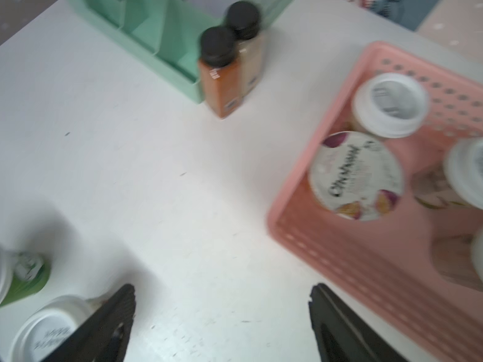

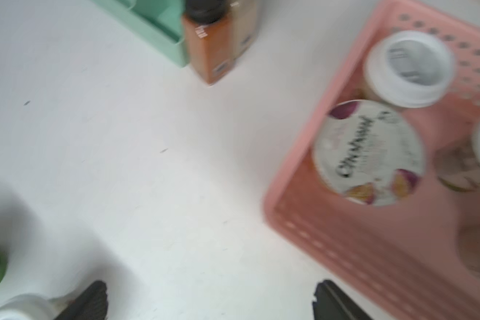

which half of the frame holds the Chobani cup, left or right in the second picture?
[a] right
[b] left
a

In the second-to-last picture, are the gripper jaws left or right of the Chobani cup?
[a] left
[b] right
a

